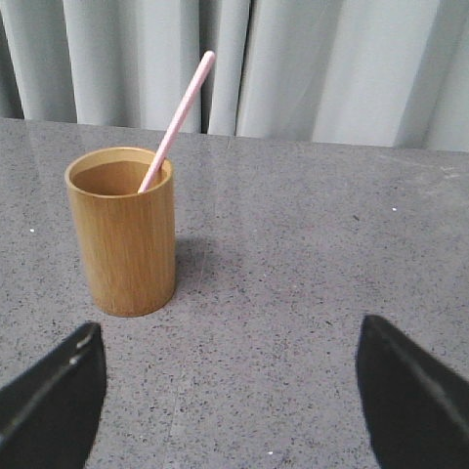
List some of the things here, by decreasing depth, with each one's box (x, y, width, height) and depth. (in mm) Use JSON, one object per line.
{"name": "pink straw", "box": [138, 51, 77, 142], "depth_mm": 375}
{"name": "brown cup", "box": [64, 148, 111, 169], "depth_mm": 370}

